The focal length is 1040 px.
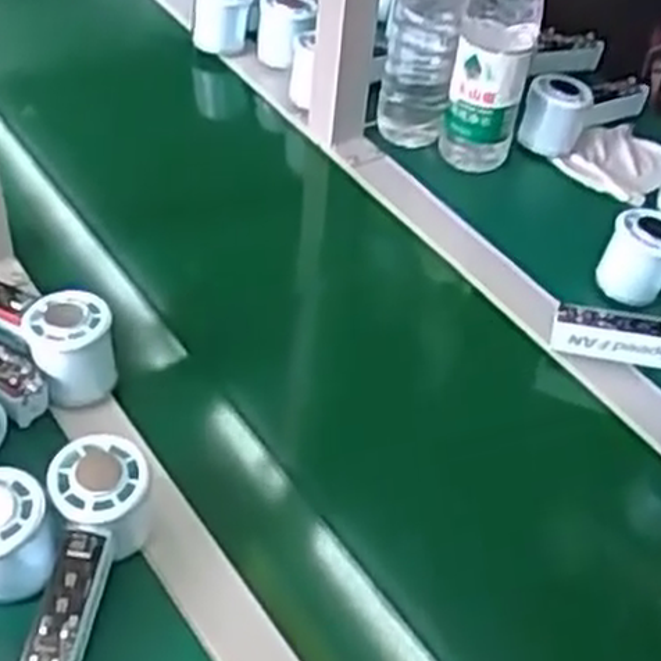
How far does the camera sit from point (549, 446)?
1089mm

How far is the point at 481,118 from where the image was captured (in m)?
0.91

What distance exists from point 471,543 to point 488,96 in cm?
56.0

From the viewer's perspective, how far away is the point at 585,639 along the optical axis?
3.765 ft

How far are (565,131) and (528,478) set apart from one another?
15.02 inches

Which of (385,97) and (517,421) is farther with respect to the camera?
(517,421)

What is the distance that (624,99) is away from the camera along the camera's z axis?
1.01 meters

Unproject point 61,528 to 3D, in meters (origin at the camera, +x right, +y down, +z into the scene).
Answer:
(-0.151, 0.111, 0.585)

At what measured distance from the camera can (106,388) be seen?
0.70 meters

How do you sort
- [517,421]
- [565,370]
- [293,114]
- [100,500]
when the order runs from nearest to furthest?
[100,500], [565,370], [293,114], [517,421]

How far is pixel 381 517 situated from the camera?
1.29 m

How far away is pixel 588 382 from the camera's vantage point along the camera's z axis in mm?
769

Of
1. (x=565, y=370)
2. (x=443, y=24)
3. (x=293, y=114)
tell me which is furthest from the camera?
(x=293, y=114)

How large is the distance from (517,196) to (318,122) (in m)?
0.21

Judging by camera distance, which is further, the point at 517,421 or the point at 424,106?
the point at 517,421

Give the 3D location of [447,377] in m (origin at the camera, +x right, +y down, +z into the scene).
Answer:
(0.128, 0.051, 1.137)

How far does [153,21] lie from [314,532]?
65.0cm

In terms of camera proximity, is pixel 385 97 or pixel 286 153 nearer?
pixel 385 97

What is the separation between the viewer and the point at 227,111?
3.590ft

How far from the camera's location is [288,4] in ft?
3.36

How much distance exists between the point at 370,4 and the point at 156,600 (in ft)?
1.82

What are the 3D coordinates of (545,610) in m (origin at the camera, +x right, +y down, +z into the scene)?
(0.242, 0.316, 1.173)

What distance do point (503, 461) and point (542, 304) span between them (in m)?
0.38
